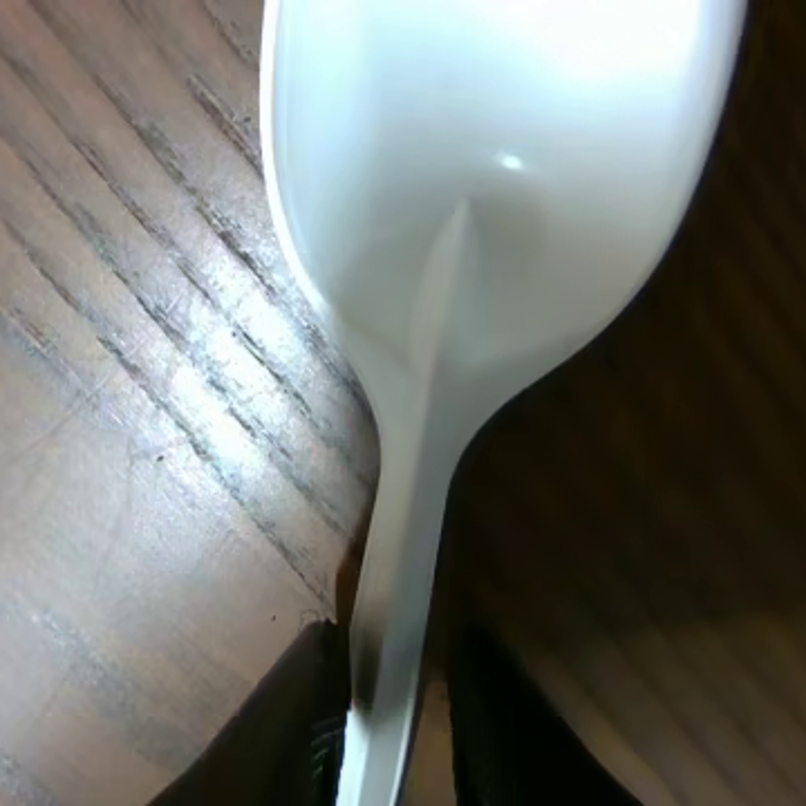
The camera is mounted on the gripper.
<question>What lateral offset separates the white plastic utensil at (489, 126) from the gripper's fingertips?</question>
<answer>1.0 centimeters right</answer>
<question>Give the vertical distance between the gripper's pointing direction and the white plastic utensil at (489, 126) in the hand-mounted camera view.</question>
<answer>6.6 centimeters up</answer>
